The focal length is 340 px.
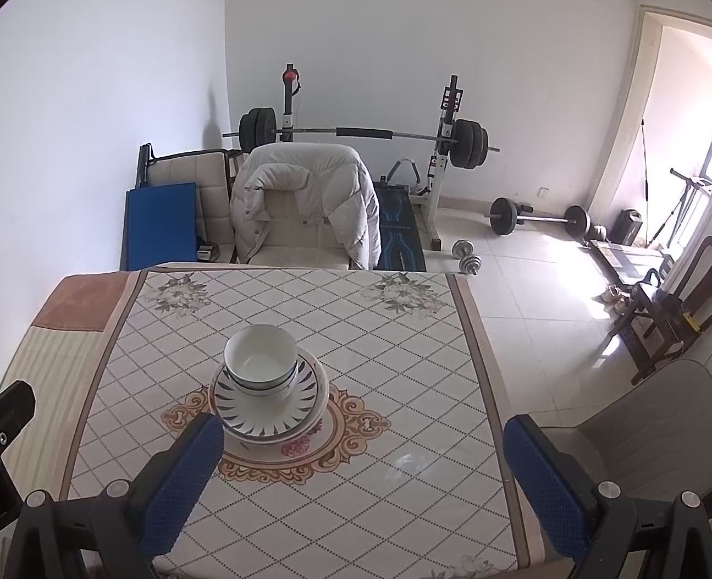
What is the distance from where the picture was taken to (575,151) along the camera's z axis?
2.10 meters

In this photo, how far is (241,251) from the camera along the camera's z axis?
133.2 centimetres

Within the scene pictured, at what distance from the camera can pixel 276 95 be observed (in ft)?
6.40

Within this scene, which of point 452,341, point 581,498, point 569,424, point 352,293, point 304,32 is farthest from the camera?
point 304,32

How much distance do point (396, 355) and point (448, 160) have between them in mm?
1894

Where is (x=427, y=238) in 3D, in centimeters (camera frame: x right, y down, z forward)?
(46.4, -33.4, 217.3)

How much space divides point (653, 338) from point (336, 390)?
2.22 metres

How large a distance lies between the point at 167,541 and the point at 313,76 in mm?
2325

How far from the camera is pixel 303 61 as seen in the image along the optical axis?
1796 mm

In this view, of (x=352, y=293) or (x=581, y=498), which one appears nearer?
(x=581, y=498)

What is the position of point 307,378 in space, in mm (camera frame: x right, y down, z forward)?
(-82, 147, 549)

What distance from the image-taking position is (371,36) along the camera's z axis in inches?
66.28

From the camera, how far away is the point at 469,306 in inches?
29.11

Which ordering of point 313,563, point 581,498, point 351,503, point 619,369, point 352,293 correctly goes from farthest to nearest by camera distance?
point 619,369
point 352,293
point 351,503
point 313,563
point 581,498

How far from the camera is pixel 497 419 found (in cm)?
53.5

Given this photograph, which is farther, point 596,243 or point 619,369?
point 596,243

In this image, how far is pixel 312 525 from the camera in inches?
15.58

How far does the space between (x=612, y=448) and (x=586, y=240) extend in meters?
2.23

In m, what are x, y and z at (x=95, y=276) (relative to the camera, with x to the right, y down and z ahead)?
(-0.747, -0.057, 0.765)

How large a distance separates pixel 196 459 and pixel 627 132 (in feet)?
10.03

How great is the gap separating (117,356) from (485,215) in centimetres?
257.9

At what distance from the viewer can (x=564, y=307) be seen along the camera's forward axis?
179.5 centimetres

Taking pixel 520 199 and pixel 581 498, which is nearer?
pixel 581 498
